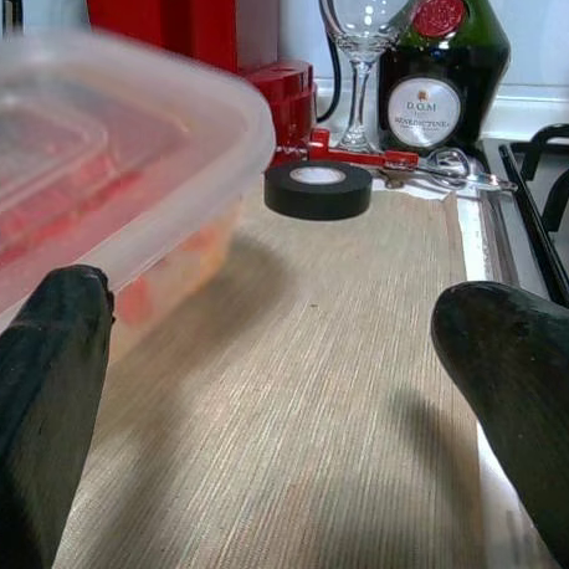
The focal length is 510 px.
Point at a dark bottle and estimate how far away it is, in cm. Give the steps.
Pixel: (442, 71)
Edge pixels: (381, 58), (506, 65)
Apparent size = sqrt((506 - 381)^2 + (65 - 58)^2) = 125 px
Real size: about 9.4 cm
Depth = focal length * real size / apparent size = 510 * 9.4 / 125 = 38.4 cm
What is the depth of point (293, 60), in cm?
48.9
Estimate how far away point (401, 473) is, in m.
0.136
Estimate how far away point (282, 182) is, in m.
0.313
